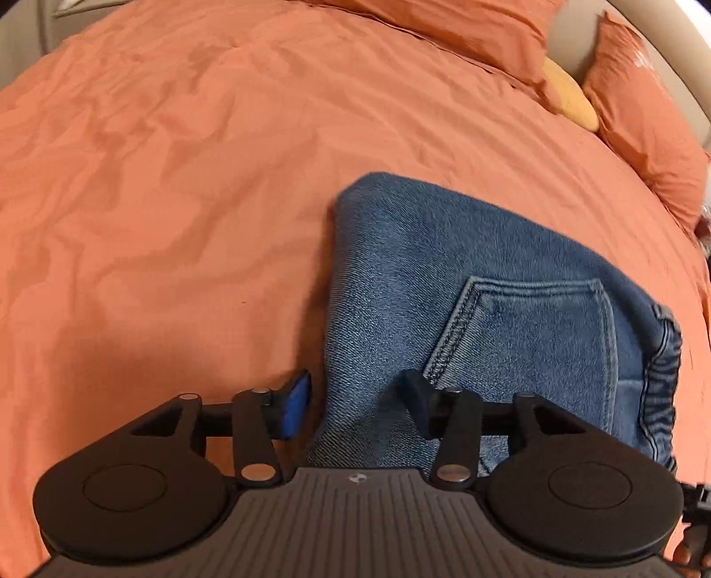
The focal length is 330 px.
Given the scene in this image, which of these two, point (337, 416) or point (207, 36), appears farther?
point (207, 36)

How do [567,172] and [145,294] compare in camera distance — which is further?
[567,172]

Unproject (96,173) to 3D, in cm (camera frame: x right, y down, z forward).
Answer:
(-19.7, -9.3, 18.0)

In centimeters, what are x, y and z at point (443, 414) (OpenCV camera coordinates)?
(2.7, 3.6, 9.3)

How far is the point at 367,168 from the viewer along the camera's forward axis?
0.850 feet

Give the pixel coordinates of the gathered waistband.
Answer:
(662, 382)

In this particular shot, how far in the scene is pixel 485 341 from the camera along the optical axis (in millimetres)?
149

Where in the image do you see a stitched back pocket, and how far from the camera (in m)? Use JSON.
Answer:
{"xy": [533, 337], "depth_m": 0.157}

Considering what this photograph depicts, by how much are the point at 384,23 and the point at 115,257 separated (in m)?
0.62

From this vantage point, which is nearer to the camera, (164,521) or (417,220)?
(164,521)

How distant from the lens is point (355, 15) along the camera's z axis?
0.46 meters

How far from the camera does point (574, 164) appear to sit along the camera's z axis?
418mm

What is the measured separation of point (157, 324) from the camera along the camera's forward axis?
15.5 centimetres

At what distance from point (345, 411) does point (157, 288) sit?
12.8 cm

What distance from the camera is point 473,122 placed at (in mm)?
359

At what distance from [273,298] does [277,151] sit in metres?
0.13

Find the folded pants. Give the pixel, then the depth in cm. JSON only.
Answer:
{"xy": [466, 275], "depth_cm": 16.0}

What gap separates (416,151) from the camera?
29.1 centimetres

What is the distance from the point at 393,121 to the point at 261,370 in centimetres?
27.5

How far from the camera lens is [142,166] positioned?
195 millimetres

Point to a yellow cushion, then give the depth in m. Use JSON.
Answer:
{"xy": [570, 109], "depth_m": 0.535}

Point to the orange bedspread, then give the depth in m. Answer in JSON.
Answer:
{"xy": [178, 199], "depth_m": 0.194}
